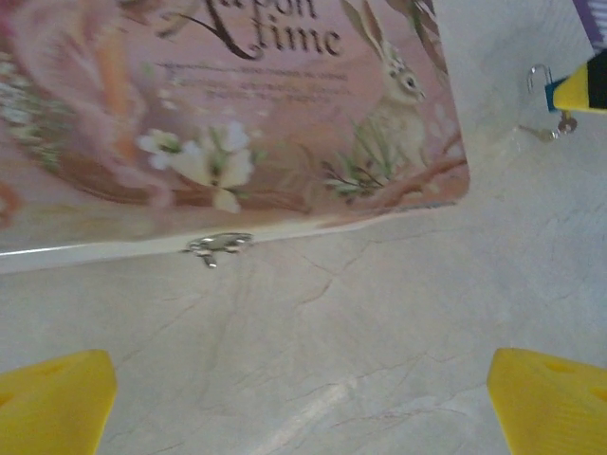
Q: How far apart, point to point, are the padlock @ (551, 91) and the small silver latch @ (218, 245)?
A: roughly 0.336 m
Q: distance camera the padlock @ (551, 91)
A: roughly 0.321 m
Q: Check whether the distance from the camera to the small silver latch @ (218, 245) exceeds 0.2 m. True or false?
A: false
Q: What distance is the pink tin box @ (236, 115) from the camera at?
A: roughly 0.131 m
Q: Could you estimate how far pixel (33, 210) is from the camera?
A: roughly 0.099 m
Q: Given 0.38 m, is pixel (238, 418) nearer the camera than that? True or false?
A: true
Q: depth of pixel (280, 81)
A: roughly 0.140 m
Q: dist the pink tin box @ (236, 115) to pixel (394, 423)?
A: roughly 0.211 m
